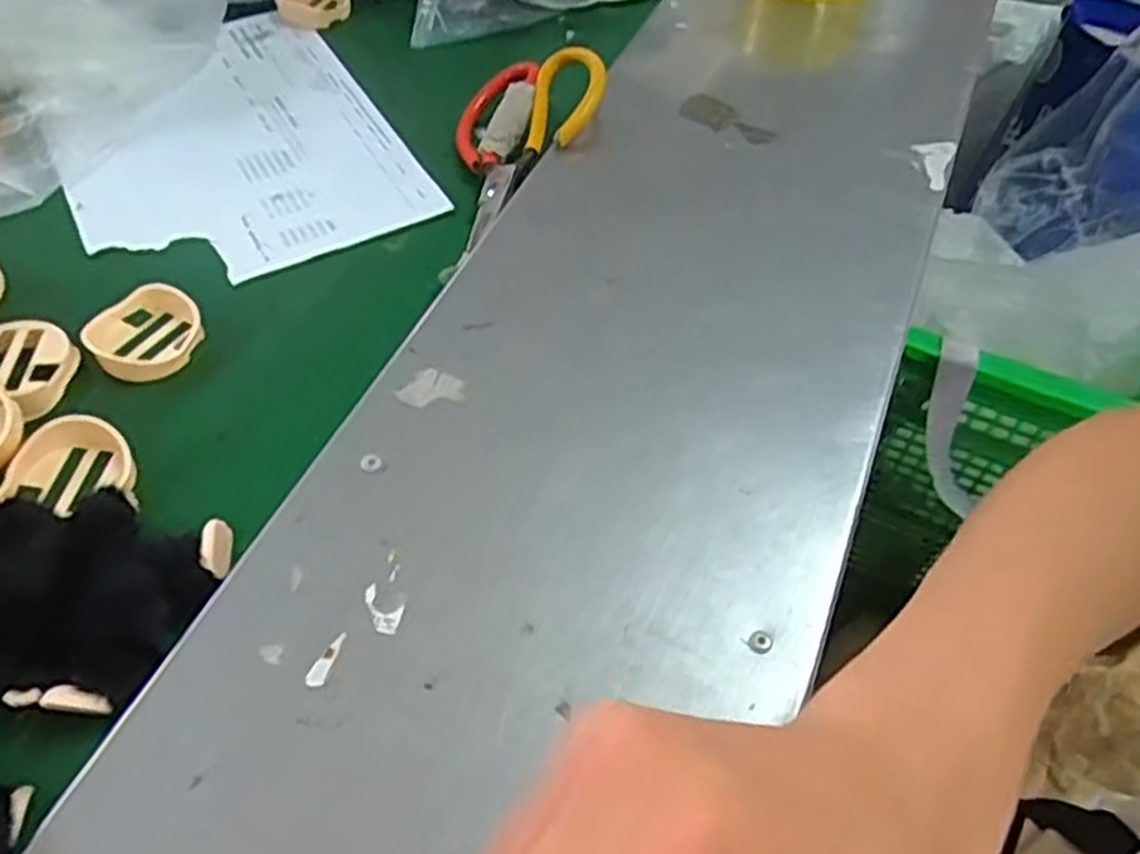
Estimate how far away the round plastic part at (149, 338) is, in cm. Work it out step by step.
Edges: (99, 365), (194, 301)
Real size ≈ 6.2 cm
Size in the image = √((194 − 99)² + (365 − 301)²) = 115 px
Focal length ≈ 860 px
Depth = focal length × real size / size in the image = 860 × 6.2 / 115 = 46.4 cm
